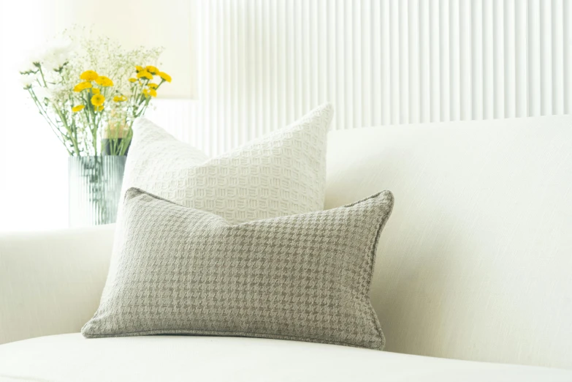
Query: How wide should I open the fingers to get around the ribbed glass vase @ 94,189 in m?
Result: 0.13 m.
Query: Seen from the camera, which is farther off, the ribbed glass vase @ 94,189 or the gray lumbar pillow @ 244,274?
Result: The ribbed glass vase.
